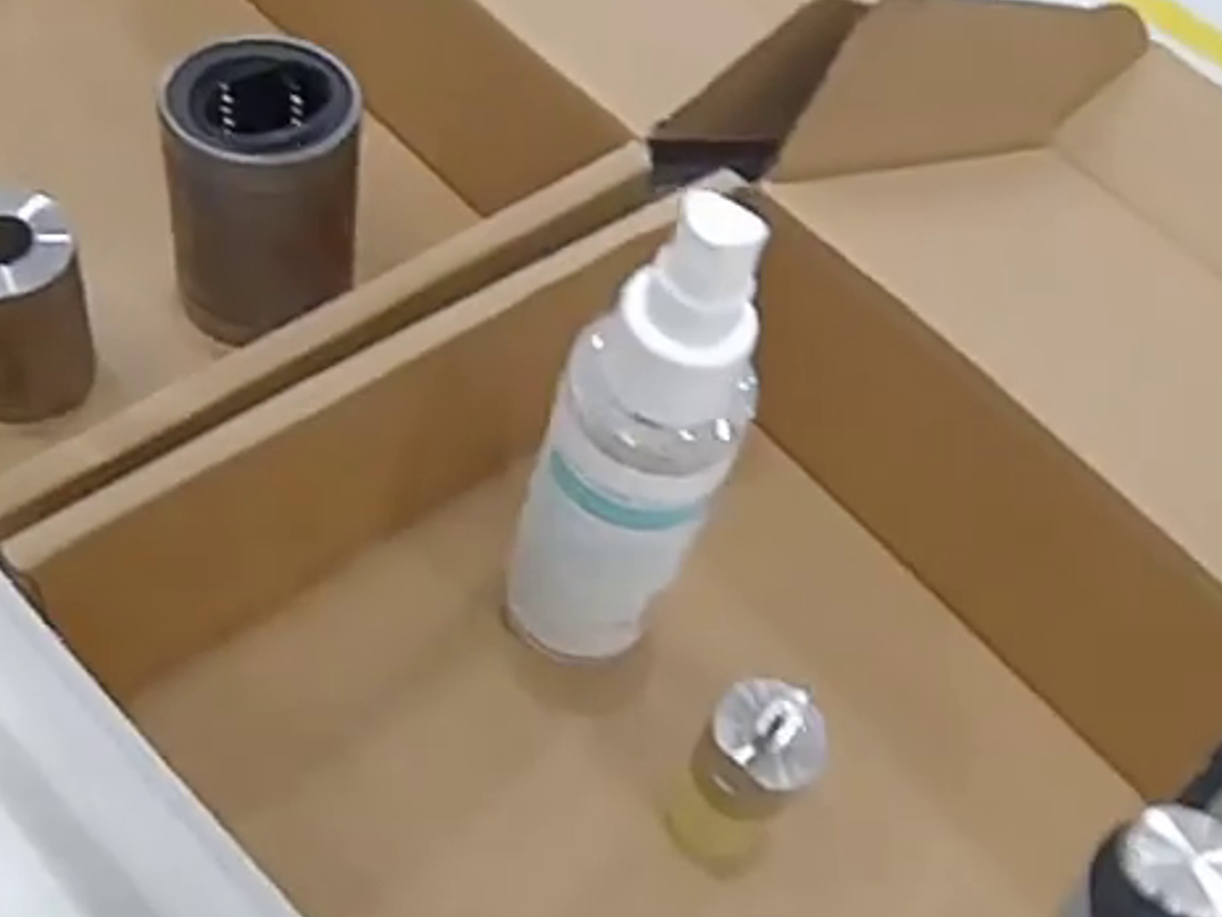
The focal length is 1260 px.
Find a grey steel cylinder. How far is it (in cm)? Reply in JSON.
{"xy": [3, 299], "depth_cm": 30.4}
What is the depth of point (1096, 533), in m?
0.30
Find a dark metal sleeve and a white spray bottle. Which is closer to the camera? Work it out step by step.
Dark metal sleeve: at (262, 183), depth ~ 31.6 cm
White spray bottle: at (636, 449), depth ~ 25.1 cm
Depths: 25.1 < 31.6
Answer: white spray bottle
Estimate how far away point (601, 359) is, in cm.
25.0
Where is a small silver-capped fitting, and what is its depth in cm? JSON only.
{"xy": [751, 776], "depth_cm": 26.9}
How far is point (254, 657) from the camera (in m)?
0.31
